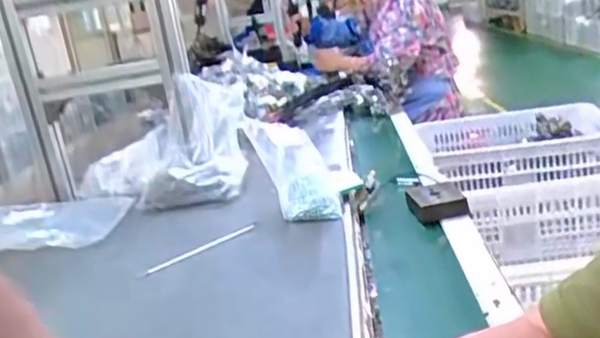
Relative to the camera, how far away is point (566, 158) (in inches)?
58.34

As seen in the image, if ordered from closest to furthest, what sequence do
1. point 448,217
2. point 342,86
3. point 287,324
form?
point 287,324
point 448,217
point 342,86

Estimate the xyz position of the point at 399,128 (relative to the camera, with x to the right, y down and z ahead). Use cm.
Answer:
(24.0, -9.7, 146.1)

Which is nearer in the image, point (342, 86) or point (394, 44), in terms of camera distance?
point (342, 86)

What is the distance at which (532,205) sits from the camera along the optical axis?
1237 mm

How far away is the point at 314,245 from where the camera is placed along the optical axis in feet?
2.363

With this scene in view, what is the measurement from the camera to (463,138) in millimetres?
1818

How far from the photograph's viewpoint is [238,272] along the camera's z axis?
67.5 centimetres

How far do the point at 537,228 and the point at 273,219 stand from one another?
0.688m

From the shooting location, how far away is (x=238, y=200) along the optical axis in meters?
0.904

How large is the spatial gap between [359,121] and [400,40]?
2.007 ft

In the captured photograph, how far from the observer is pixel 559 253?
1.251 metres

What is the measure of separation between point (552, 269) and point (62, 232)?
727 millimetres

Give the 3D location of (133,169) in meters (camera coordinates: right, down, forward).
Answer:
(-0.278, 0.001, 1.016)

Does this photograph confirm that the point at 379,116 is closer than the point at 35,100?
No

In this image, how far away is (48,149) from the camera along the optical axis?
101.7 centimetres

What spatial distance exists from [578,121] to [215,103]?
1046mm

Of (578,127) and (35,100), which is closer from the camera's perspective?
(35,100)

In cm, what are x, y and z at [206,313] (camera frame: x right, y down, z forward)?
(-9.1, 14.1, 59.5)

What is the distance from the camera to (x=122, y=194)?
3.305 ft

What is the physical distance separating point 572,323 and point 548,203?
3.456ft

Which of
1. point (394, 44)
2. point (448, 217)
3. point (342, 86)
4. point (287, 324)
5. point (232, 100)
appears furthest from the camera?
point (394, 44)

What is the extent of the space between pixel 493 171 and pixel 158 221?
94.6cm
